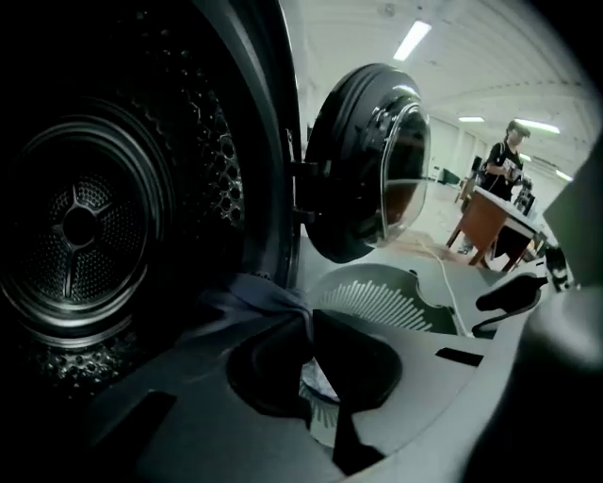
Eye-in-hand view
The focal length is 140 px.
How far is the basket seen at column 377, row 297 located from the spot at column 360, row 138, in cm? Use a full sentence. The vector from the basket seen at column 377, row 297 to the spot at column 360, row 138 has a length of 38.4cm.
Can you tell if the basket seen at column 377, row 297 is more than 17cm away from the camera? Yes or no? Yes
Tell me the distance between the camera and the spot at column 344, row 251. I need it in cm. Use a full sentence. The photo places the spot at column 344, row 251 at a depth of 28.7cm.
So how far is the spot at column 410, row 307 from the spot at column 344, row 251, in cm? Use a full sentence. The estimated distance from the spot at column 344, row 251 to the spot at column 410, row 307 is 24.3cm.
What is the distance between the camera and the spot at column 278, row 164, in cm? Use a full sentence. The spot at column 278, row 164 is at a depth of 14.8cm.
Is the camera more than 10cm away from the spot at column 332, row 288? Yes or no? Yes
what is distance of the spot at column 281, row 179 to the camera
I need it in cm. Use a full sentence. In this image, the depth of the spot at column 281, row 179 is roughly 16.2cm.
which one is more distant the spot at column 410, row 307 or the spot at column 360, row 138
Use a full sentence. When the spot at column 410, row 307 and the spot at column 360, row 138 are compared by camera distance, the farther is the spot at column 410, row 307.
